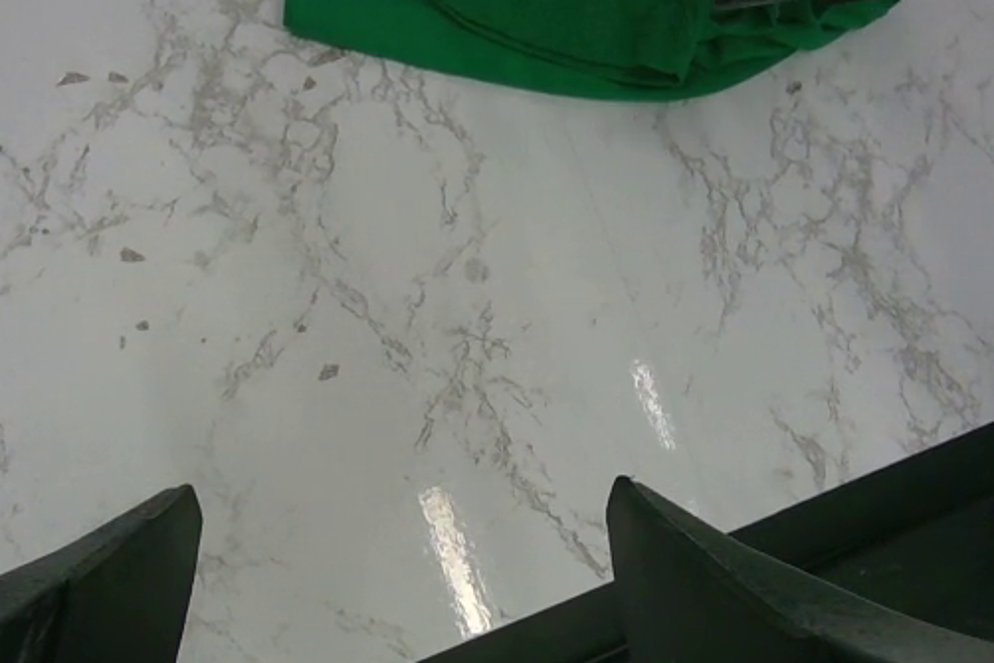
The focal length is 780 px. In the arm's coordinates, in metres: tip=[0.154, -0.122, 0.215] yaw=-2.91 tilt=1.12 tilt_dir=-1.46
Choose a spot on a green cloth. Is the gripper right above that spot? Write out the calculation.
Green cloth: pixel (598, 14)
Spot straight below the gripper: (296, 552)
Gap right in the picture ~ 0.152 m
Gap up in the picture ~ 0.285 m
Picture right, in the arm's axes = (cos(yaw), sin(yaw)) = (cos(-2.91), sin(-2.91)) = (-0.973, -0.230)
Picture up, in the arm's axes = (-sin(yaw), cos(yaw)) = (0.230, -0.973)
Move = gap right * picture right + gap up * picture up = 0.152 * (-0.973, -0.230) + 0.285 * (0.230, -0.973) = (-0.082, -0.312) m
Goal = tip + move = (0.154, -0.122) + (-0.082, -0.312) = (0.072, -0.434) m
Length of the move = sqrt((-0.082)**2 + (-0.312)**2) = 0.323 m
Lined up (within 0.02 m)? 0.323 >= 0.02, so no
